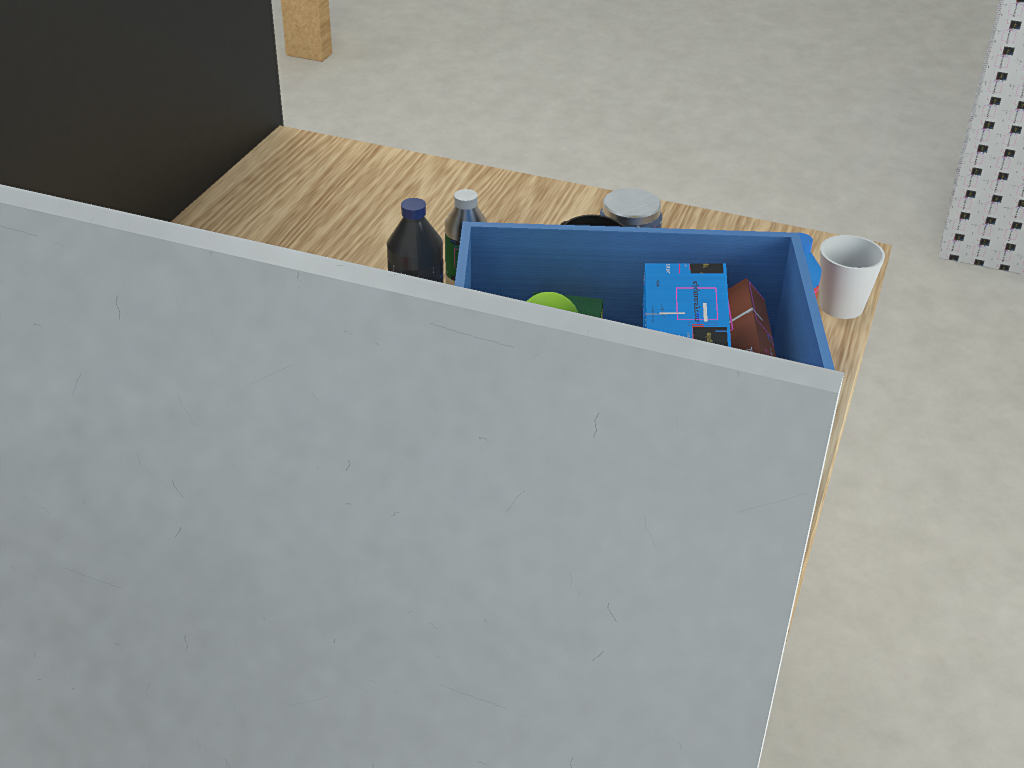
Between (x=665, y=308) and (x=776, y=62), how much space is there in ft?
9.07

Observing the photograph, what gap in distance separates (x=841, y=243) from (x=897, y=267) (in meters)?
1.43

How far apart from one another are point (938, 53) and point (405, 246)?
9.739 ft

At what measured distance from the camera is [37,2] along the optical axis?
1.50m

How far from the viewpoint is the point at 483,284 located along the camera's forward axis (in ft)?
5.26

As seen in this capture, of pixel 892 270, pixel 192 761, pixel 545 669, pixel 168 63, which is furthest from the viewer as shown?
pixel 892 270

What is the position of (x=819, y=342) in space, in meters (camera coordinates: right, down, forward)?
(0.324, -0.044, 1.380)

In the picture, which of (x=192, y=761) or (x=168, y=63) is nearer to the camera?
(x=192, y=761)

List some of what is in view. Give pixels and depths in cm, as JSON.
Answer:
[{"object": "cup", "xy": [848, 274], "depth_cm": 166.0}]

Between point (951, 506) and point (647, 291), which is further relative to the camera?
point (951, 506)

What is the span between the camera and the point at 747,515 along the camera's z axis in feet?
2.61

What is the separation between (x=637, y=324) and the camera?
1633 millimetres

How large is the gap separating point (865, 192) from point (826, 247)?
1.73m

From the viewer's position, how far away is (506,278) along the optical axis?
1.60 metres

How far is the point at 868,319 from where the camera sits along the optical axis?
171.3cm

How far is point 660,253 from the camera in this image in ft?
5.14

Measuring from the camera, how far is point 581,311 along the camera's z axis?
155.2 centimetres

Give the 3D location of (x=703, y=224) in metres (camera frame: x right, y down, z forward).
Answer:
(0.277, -0.231, 1.897)
